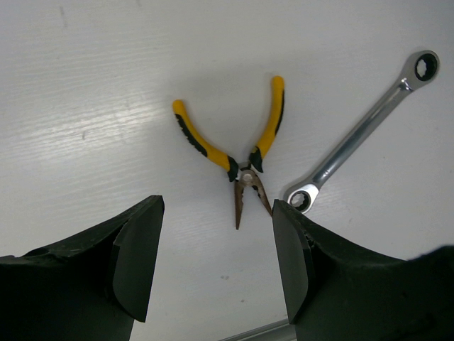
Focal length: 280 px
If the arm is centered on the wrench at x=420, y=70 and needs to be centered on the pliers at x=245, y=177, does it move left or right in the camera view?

left

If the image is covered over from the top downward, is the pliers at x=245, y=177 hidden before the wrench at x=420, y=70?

no

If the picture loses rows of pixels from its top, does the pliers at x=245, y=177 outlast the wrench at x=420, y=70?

yes

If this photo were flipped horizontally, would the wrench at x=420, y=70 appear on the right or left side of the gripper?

left

